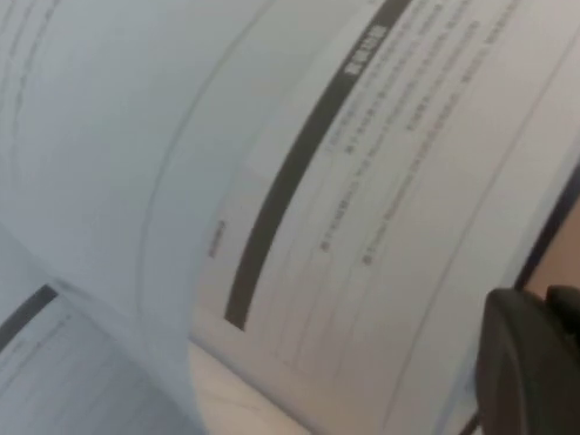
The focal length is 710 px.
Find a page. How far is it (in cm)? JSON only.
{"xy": [395, 193], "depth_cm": 19.0}
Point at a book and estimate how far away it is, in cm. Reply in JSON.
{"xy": [339, 94], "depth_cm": 21.0}
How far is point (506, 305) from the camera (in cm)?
10.4
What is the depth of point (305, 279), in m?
0.19
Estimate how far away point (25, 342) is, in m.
0.23
